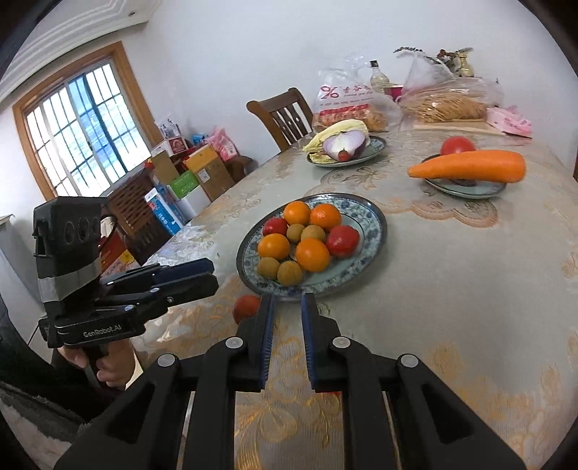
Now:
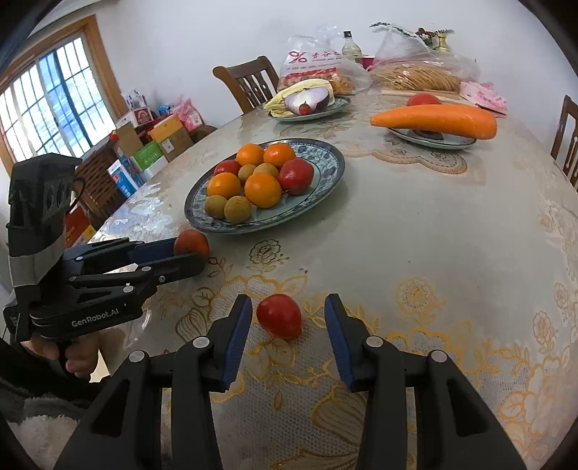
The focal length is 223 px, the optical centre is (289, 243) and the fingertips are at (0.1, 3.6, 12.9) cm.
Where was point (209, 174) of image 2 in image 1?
[256, 227]
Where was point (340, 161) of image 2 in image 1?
[382, 223]
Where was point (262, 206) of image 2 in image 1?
[312, 271]
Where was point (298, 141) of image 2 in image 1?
[341, 196]
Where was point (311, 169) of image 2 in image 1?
[357, 234]
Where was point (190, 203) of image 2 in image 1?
[241, 260]
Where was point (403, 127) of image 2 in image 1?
[439, 177]
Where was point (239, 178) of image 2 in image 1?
[288, 239]
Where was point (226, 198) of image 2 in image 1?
[278, 261]
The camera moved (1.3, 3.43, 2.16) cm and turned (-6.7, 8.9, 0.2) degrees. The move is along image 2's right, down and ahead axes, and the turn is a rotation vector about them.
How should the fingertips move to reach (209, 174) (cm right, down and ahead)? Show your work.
Same point in image 1: (256, 227)
Lens distortion: too large to triangulate
Depth: about 26.4 cm
Right of the camera: about -10.3 cm
Down from the camera: about -8.9 cm
Offset = (right, down, depth) - fingertips = (-10.3, -8.9, 26.4) - (0.1, 3.6, 12.9) = (-10.4, -12.5, 13.5) cm
Between the fingers? no
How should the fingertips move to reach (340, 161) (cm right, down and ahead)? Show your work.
Same point in image 1: (382, 223)
Lens distortion: too large to triangulate
Depth: about 20.6 cm
Right of the camera: about 5.0 cm
Down from the camera: about -8.0 cm
Offset = (right, down, depth) - fingertips = (5.0, -8.0, 20.6) - (0.1, 3.6, 12.9) = (4.9, -11.6, 7.7) cm
Between the fingers? no
